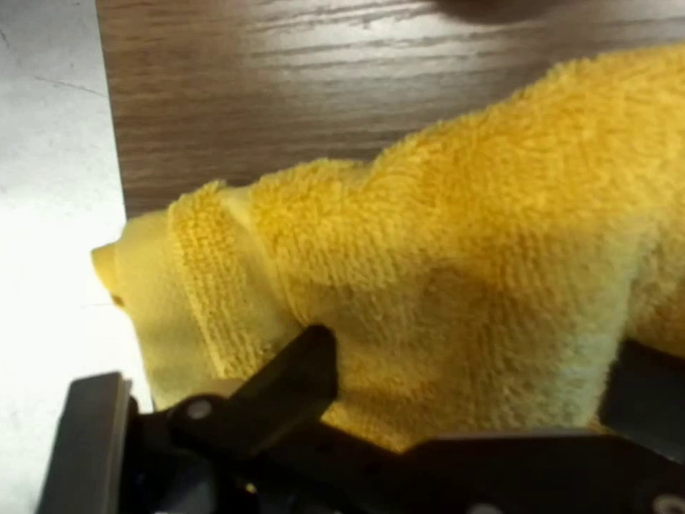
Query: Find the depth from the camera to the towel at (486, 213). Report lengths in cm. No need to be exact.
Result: The depth is 11 cm.
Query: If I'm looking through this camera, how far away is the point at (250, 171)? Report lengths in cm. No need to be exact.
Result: Close to 15 cm.
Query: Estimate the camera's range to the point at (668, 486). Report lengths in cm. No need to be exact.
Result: Roughly 7 cm.
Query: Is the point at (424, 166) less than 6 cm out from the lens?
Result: No.
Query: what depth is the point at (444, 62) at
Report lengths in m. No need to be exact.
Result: Its depth is about 0.13 m.
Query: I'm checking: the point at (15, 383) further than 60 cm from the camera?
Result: Yes.
